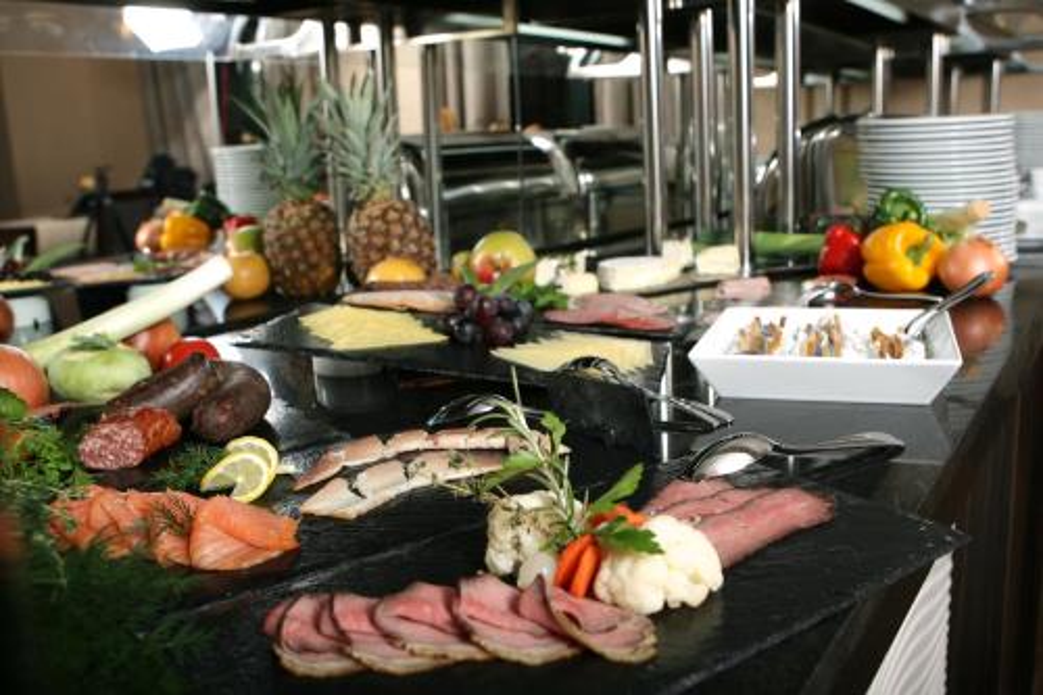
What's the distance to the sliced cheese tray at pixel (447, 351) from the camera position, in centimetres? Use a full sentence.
Measured from the camera, the sliced cheese tray at pixel (447, 351) is 181.8 cm away.
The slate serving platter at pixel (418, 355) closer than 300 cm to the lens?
yes
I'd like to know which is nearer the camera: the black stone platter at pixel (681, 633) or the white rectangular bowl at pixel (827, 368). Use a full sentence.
Comparing the black stone platter at pixel (681, 633) and the white rectangular bowl at pixel (827, 368), the smaller distance from the camera belongs to the black stone platter.
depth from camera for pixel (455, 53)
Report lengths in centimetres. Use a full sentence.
Pixel (455, 53) sits 271.6 cm from the camera.
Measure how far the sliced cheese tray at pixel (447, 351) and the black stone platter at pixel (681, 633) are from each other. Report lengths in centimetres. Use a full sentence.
The sliced cheese tray at pixel (447, 351) and the black stone platter at pixel (681, 633) sit about 70.2 cm from each other.
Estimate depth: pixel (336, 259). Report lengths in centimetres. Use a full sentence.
From where the picture was taken, pixel (336, 259) is about 242.0 cm away.
